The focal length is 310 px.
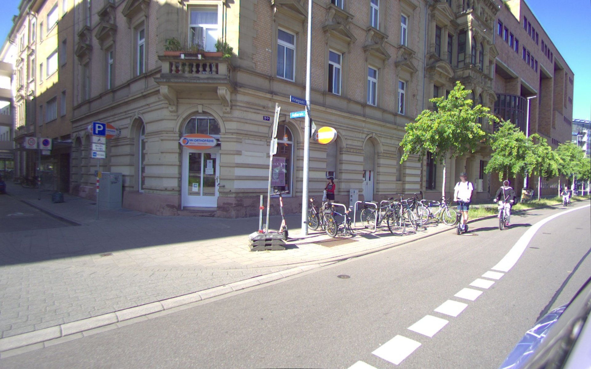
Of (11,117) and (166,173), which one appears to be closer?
(166,173)

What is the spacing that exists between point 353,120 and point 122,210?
1099 cm

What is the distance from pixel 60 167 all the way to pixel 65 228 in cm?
1543

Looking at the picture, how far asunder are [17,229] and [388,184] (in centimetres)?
1584

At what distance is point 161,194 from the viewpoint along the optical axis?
1110 cm

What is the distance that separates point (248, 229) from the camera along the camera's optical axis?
28.8 ft

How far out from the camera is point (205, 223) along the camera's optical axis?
31.1 ft

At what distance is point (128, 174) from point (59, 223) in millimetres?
3486

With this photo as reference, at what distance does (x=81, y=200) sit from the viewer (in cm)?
1560

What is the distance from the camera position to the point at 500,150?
21.7m

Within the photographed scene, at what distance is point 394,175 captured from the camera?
694 inches

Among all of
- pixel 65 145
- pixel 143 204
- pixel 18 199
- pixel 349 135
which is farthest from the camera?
pixel 65 145

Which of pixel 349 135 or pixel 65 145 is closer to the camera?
pixel 349 135

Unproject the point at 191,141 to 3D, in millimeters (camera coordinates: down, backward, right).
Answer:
(-1351, -10872, -3563)

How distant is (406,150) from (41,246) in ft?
57.5

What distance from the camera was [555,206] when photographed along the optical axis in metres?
23.3

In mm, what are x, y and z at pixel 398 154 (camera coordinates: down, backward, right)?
(-1471, -17850, 6264)

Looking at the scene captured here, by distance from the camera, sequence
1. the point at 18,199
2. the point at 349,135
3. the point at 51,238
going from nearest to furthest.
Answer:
1. the point at 51,238
2. the point at 349,135
3. the point at 18,199

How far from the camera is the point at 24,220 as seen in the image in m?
10.4

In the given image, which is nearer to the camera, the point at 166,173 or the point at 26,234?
the point at 26,234

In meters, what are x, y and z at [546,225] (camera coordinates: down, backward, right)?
(1.71, -12.19, 10.18)

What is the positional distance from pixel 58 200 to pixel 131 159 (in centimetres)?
524

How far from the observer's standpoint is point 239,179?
11183 mm
